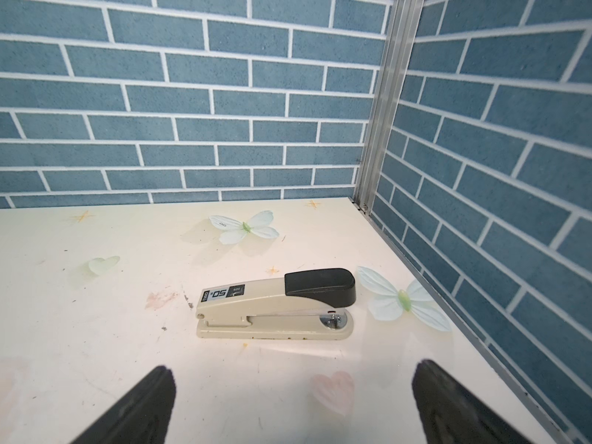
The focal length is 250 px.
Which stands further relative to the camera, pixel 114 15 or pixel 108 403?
pixel 114 15

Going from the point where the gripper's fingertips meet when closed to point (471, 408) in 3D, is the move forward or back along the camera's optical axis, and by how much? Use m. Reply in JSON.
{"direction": "back", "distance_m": 0.024}

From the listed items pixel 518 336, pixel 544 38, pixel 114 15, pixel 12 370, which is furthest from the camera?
pixel 114 15

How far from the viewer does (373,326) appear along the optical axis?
262 mm

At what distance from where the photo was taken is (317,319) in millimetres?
244

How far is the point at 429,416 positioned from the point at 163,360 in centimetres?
20.6

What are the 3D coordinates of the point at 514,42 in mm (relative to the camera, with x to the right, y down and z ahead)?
(223, -172, 270)

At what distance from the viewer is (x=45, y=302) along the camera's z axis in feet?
0.786

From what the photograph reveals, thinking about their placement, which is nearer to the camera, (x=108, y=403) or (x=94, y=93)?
(x=108, y=403)

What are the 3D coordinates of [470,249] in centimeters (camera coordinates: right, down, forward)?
(22.3, 3.3, 33.2)

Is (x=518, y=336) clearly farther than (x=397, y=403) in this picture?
Yes

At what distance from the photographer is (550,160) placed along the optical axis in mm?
248

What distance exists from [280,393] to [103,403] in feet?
0.435

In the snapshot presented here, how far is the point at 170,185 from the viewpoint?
1.425 feet

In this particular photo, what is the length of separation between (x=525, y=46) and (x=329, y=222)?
290mm

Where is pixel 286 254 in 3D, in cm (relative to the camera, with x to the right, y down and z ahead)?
(-1.4, 4.3, 34.8)

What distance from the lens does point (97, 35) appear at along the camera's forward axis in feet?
1.062

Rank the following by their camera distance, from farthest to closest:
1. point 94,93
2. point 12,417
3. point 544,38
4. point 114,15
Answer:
point 94,93 > point 114,15 > point 544,38 > point 12,417

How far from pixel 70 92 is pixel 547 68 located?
0.567 metres

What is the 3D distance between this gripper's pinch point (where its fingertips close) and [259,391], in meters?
0.131

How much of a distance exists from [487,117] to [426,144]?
9.2 centimetres

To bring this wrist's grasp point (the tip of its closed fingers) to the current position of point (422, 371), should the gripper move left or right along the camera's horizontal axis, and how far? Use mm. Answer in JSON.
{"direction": "right", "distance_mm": 44}

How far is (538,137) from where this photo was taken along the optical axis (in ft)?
0.836

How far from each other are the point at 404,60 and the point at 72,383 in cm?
55.0

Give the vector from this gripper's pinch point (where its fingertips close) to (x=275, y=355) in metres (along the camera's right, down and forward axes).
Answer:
(-0.020, 0.060, 0.128)

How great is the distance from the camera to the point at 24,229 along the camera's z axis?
0.328m

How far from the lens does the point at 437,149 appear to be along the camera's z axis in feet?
1.218
